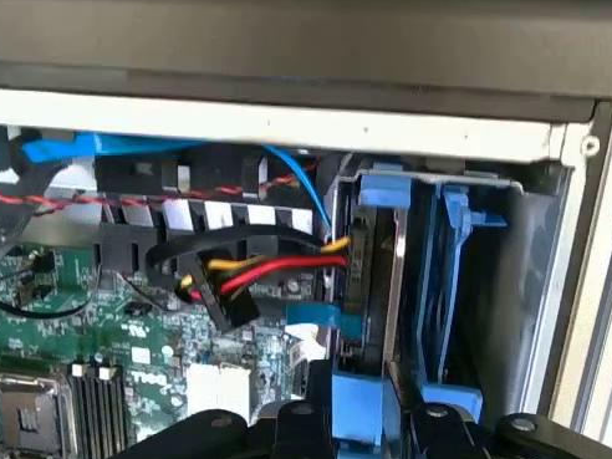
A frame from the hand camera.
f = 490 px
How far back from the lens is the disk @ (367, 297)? 17.5 cm.
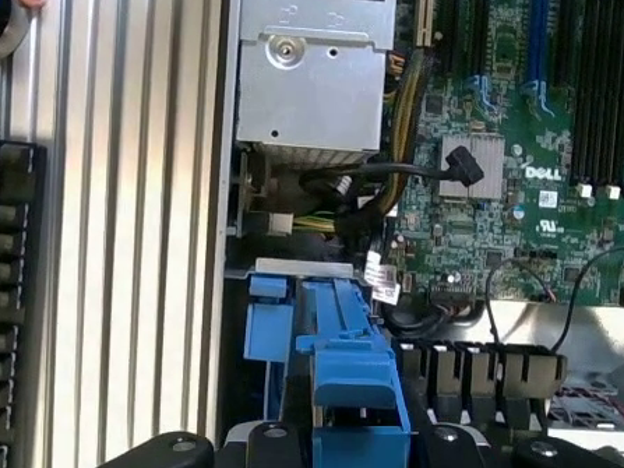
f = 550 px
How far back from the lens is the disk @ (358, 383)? 11.4 cm.
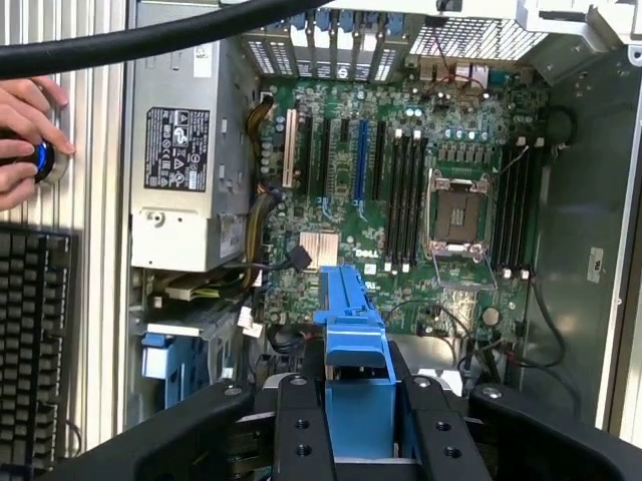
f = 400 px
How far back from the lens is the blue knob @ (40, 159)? 45.9 cm.
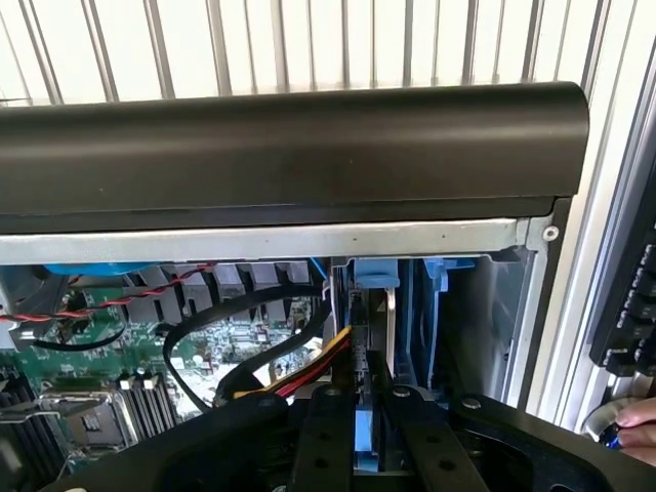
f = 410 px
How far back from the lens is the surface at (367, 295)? 16.1 cm.
